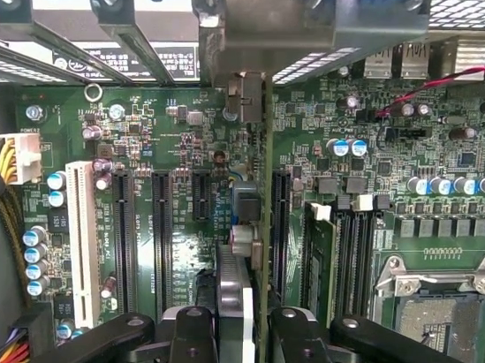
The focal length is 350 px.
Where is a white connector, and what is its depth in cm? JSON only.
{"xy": [26, 141], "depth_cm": 16.3}
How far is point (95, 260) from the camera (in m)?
0.18
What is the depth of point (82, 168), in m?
0.17
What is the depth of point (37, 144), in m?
0.17
